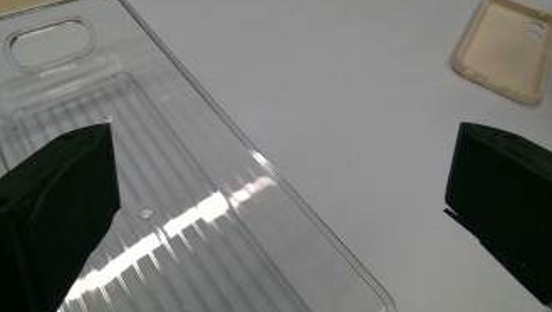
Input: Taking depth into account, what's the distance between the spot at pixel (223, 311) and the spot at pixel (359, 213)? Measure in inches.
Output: 4.2 inches
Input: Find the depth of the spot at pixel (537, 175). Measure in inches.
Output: 2.8 inches
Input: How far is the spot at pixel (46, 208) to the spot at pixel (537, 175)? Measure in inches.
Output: 3.6 inches
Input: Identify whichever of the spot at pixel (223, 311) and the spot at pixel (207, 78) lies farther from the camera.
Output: the spot at pixel (207, 78)
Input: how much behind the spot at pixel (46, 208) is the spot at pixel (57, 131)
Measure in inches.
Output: 7.3 inches
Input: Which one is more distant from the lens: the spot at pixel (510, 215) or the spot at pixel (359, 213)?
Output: the spot at pixel (359, 213)
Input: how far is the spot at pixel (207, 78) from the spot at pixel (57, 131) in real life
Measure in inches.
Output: 4.7 inches
